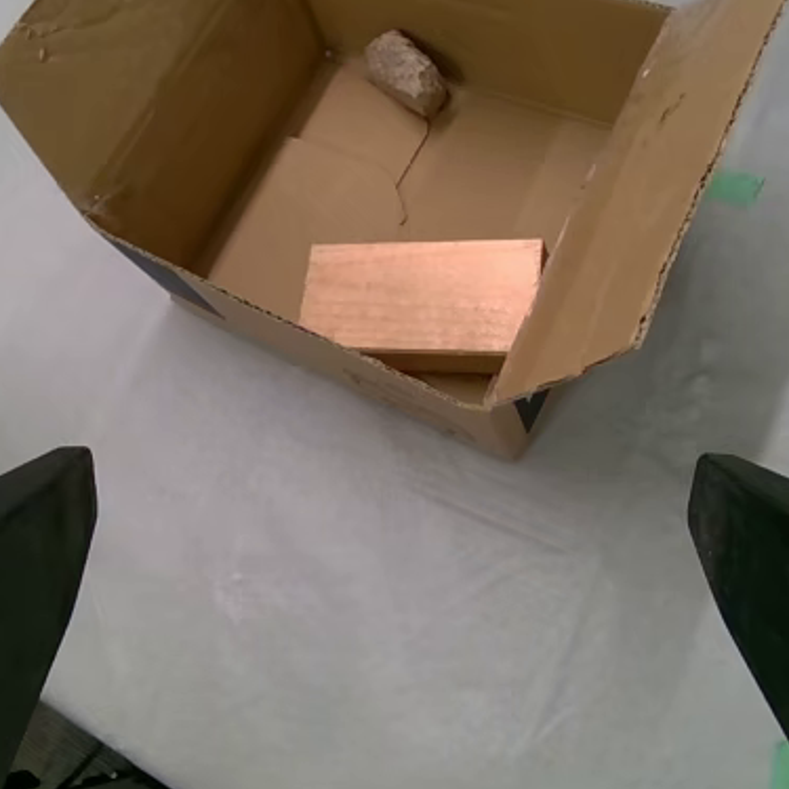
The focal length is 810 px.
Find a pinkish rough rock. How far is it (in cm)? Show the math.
Position in the image: (400, 68)
Endpoints: (388, 94), (424, 55)
Size in pixels = sqrt((424 - 388)^2 + (94 - 55)^2) = 53 px
Real size: about 3.2 cm
Distance from the camera = focal length * real size / size in pixels = 810 * 3.2 / 53 = 48.9 cm
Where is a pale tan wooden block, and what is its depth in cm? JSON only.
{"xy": [423, 306], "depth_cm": 41.5}
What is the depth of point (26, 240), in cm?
57.5
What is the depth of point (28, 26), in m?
0.385
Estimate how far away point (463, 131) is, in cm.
49.1
